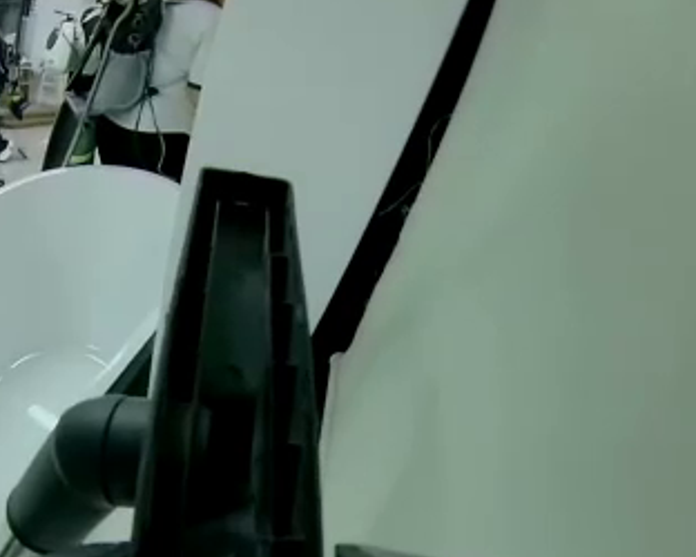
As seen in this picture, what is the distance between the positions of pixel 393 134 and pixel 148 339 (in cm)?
48.3

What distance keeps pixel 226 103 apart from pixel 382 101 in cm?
14.8

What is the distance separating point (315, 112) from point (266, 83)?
55 mm

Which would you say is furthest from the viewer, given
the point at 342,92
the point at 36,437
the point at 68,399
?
the point at 68,399

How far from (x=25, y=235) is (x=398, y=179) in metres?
0.99

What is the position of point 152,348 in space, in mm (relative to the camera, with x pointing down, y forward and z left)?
(111, 511, 336)

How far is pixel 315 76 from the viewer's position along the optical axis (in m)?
0.31

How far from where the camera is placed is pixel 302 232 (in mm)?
362

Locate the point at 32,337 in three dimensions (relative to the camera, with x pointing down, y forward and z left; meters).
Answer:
(0.117, 0.690, 0.897)

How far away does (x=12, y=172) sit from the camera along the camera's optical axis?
2077 mm

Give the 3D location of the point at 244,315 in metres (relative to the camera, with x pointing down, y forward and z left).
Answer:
(0.013, 0.120, 0.038)

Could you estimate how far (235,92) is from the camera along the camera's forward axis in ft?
1.05

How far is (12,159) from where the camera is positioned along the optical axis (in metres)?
2.26

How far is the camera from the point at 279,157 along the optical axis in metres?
0.34

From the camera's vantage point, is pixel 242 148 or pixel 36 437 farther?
pixel 36 437

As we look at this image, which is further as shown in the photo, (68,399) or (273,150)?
(68,399)

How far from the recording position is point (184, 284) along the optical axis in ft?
0.38

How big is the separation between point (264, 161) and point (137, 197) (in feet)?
2.52

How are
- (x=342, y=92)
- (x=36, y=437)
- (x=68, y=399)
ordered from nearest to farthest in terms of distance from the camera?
(x=342, y=92), (x=36, y=437), (x=68, y=399)

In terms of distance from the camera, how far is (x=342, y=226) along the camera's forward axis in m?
0.36

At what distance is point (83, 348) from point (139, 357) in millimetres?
521

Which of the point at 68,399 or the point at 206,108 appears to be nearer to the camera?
the point at 206,108

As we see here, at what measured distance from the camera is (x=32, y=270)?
70.8cm
